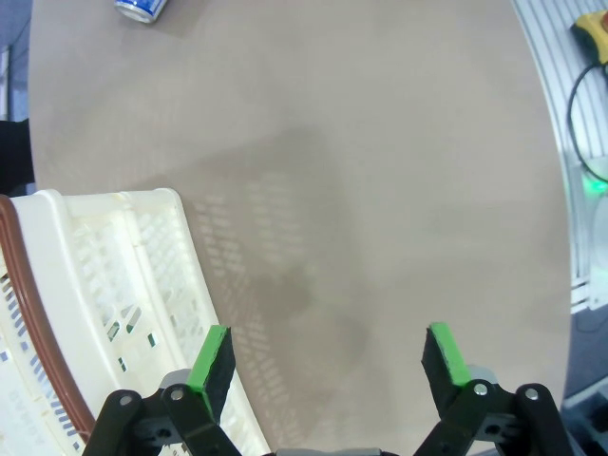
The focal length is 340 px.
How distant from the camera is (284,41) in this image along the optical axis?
29.3cm

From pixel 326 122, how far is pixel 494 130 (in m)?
0.162

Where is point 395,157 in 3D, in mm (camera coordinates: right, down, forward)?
(83, -69, 298)

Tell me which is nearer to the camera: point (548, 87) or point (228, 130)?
point (228, 130)

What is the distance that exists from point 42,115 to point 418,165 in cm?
44.7

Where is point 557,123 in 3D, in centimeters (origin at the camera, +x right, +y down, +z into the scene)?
(37.5, -16.4, 39.1)

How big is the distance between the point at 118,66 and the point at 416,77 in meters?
0.314

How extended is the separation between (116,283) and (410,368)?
0.924 feet

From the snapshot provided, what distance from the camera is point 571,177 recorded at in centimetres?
39.6

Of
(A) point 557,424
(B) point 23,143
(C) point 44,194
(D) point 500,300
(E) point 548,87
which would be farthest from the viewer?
(B) point 23,143

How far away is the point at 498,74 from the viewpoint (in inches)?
10.81

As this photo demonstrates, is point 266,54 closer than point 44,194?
No

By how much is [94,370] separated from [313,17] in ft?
1.102

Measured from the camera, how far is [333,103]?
29.7 cm

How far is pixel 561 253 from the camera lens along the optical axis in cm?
29.0

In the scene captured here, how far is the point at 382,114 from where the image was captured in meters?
0.294

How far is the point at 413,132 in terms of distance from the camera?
0.293 meters

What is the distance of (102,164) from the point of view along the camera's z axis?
0.329 meters

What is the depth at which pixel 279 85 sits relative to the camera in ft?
0.983

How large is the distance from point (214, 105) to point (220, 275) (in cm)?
16.5

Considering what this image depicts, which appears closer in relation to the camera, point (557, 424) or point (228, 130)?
point (557, 424)

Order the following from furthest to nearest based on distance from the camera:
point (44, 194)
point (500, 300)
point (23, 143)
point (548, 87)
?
point (23, 143) → point (548, 87) → point (500, 300) → point (44, 194)

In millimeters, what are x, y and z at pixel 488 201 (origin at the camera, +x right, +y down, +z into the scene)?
(175, -30, 293)
